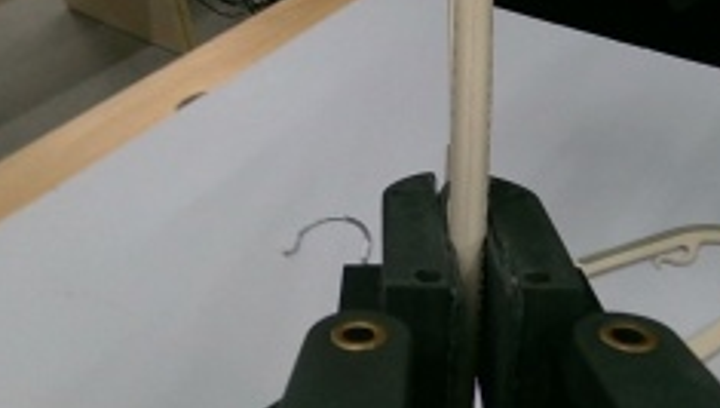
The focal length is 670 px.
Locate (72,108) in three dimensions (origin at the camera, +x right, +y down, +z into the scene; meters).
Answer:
(-0.706, -0.234, 1.656)

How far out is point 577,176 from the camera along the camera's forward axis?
17.42 inches

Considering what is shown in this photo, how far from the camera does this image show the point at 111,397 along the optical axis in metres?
0.349

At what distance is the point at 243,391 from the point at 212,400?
0.052 ft

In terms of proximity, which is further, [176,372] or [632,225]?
[632,225]

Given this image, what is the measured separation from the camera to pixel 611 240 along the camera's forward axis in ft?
1.303

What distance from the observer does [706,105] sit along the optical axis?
48.5 cm

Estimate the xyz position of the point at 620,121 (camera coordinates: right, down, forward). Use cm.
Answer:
(19.3, -6.1, 48.2)

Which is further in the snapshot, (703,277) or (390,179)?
(390,179)

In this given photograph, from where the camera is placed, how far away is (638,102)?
0.497 meters

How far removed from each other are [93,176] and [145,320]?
149 mm

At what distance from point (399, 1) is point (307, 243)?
0.328 meters

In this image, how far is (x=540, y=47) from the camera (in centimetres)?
56.5

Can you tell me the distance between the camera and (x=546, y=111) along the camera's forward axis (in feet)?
1.629

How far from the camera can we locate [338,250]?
0.411 metres

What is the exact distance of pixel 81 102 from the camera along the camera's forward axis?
1676 millimetres

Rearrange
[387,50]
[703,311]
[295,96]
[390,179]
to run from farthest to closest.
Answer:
[387,50]
[295,96]
[390,179]
[703,311]

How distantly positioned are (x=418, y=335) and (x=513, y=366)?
0.012m

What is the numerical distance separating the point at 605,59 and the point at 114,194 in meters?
0.398

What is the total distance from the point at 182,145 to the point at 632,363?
1.540 feet

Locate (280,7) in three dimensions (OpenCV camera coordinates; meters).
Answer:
(-0.083, -0.206, 0.699)

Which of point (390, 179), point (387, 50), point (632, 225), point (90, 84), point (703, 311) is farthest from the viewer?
point (90, 84)

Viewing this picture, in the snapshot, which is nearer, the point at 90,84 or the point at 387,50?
the point at 387,50
